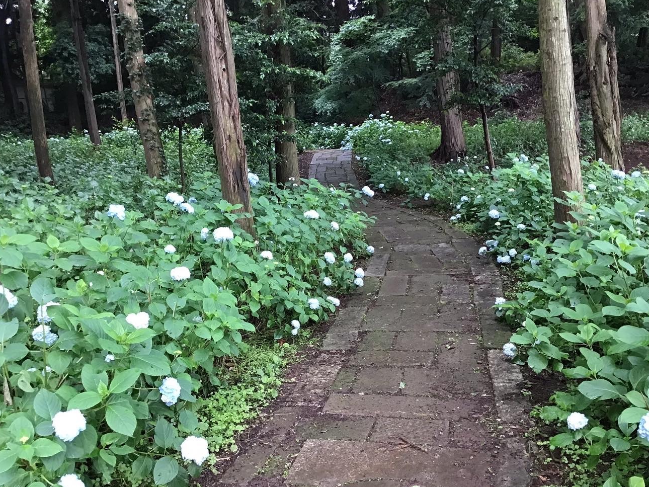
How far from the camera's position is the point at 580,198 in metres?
3.20

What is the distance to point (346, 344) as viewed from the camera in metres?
2.91

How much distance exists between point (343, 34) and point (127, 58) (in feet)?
21.4

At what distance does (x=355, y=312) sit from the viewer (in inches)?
134

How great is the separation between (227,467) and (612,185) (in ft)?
12.4

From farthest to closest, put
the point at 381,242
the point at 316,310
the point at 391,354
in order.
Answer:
the point at 381,242
the point at 316,310
the point at 391,354

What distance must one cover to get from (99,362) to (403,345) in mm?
1751

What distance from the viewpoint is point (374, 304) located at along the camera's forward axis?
352 cm

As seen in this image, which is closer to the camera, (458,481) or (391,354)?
(458,481)

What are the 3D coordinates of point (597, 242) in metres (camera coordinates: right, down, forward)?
(1.25, -0.01, 2.19)

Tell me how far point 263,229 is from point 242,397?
1.46m

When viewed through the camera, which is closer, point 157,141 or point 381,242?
point 381,242

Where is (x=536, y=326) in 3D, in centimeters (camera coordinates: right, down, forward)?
(105, 41, 237)

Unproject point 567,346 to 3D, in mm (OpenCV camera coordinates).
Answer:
(1177, 499, 2322)

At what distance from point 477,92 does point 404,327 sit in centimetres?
471

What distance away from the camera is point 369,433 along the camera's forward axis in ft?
6.64

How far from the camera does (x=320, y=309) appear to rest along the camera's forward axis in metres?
3.24

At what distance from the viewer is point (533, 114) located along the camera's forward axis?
1314 centimetres

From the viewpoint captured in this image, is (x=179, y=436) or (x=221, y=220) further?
(x=221, y=220)

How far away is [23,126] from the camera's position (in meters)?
19.2

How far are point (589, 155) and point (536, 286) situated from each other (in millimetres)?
6936

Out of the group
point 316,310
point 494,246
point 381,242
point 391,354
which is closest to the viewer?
point 391,354

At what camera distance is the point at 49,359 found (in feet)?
5.25
